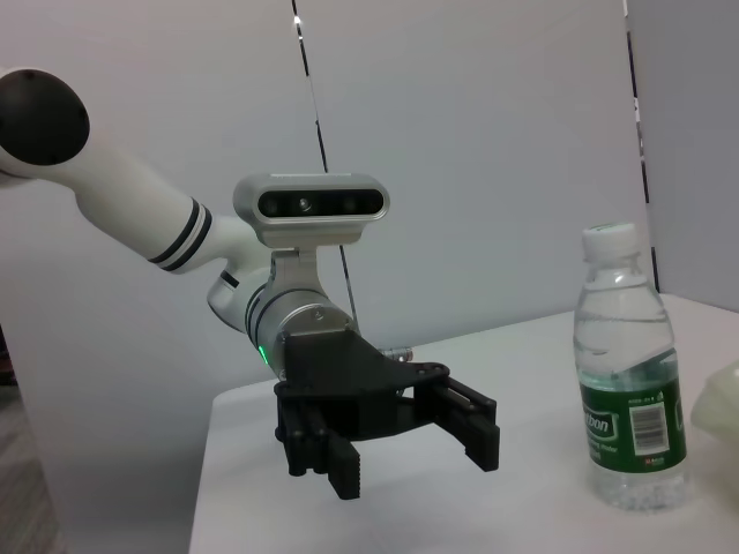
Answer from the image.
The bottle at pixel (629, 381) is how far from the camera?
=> 419 mm.
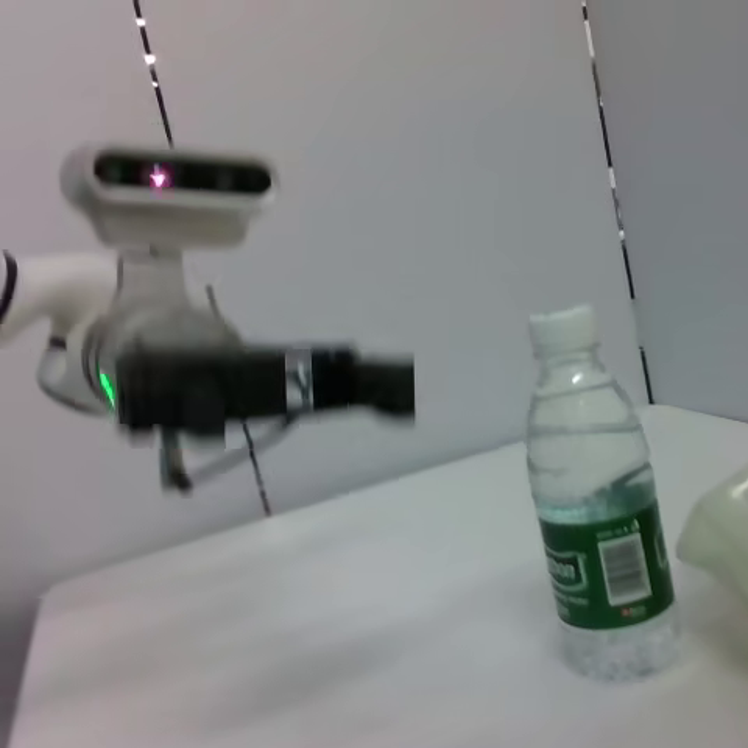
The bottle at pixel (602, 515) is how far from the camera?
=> 437 mm.
